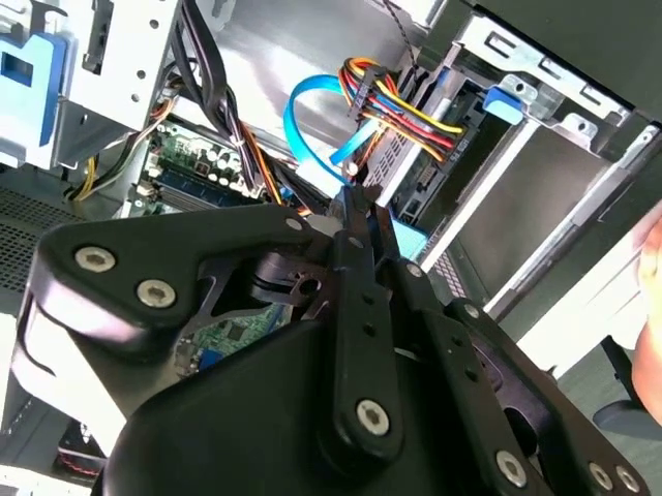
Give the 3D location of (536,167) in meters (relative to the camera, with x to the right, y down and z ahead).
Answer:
(0.133, -0.050, 0.261)

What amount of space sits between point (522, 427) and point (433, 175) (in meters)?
0.127

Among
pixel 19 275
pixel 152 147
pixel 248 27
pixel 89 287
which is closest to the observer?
pixel 89 287

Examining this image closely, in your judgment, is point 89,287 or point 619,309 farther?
point 619,309

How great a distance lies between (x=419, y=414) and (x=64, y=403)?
2.60 inches

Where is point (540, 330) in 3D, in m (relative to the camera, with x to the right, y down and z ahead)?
(0.236, 0.095, 0.456)

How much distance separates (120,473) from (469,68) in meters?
0.192

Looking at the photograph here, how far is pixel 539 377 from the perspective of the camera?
0.334ft

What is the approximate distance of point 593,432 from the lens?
90 mm

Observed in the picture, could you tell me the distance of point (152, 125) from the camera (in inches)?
12.13

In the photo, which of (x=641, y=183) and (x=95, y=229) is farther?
(x=641, y=183)

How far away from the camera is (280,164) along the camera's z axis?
11.46 inches

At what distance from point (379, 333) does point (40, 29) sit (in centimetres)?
16.9

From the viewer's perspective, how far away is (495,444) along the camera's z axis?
6.9 cm

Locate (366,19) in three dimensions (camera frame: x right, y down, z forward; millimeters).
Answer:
(27, -165, 295)

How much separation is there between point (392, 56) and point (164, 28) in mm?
199

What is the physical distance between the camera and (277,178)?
29.1 centimetres

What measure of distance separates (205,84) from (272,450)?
0.197 meters

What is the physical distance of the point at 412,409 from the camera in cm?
7.9

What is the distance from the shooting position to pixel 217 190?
0.336 m

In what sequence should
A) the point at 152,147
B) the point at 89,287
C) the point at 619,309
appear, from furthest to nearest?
the point at 619,309, the point at 152,147, the point at 89,287

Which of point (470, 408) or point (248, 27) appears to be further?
point (248, 27)

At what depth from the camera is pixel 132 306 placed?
0.065 metres
